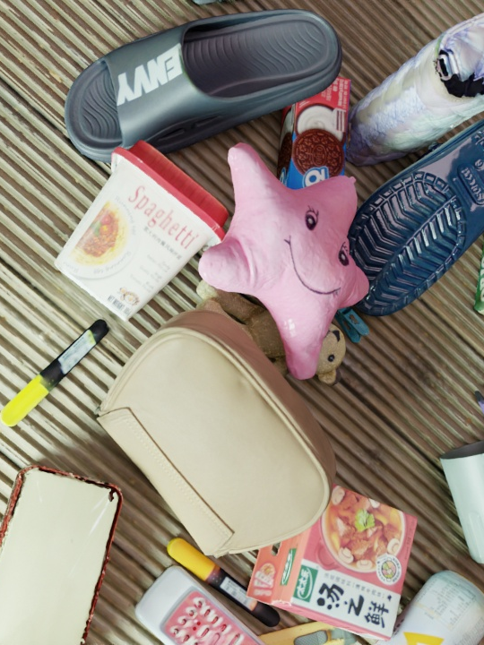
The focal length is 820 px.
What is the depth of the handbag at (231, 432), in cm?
69.5
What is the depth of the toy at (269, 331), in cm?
75.0
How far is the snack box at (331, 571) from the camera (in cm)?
73.6
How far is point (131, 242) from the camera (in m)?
0.65
